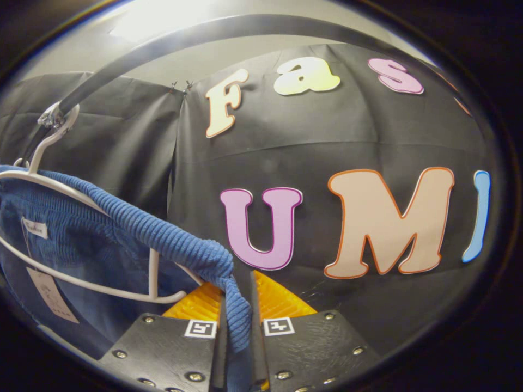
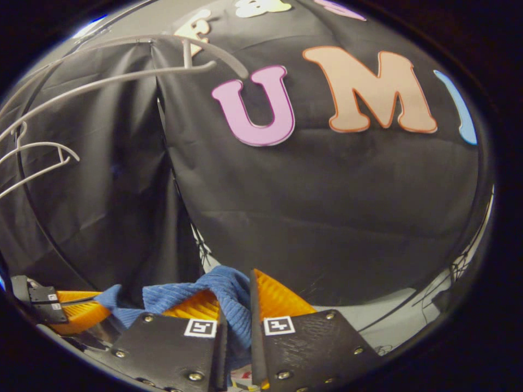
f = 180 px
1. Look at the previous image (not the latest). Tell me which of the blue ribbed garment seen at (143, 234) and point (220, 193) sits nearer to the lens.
the blue ribbed garment seen at (143, 234)
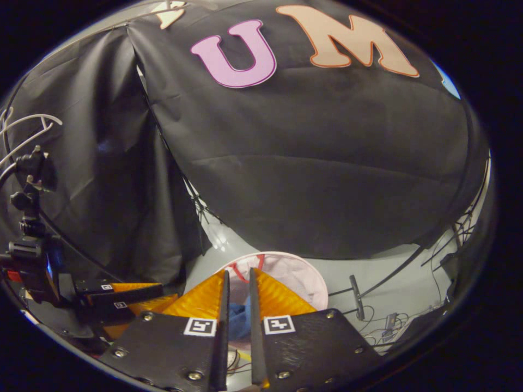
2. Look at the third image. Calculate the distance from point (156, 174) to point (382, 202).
96.5 centimeters
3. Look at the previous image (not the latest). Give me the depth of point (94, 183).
40.1 centimeters
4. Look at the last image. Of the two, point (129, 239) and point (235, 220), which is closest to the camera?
point (129, 239)
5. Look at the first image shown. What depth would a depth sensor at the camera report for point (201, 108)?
73.4 centimeters
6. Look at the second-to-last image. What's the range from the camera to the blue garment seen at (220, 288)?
9.5 centimeters
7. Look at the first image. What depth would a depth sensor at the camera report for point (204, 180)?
66.1 centimeters
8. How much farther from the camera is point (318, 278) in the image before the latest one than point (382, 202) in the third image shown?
14.4 centimeters
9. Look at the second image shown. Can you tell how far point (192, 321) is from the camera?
5.7 centimeters
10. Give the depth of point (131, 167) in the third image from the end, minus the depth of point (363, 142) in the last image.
15.4 centimeters
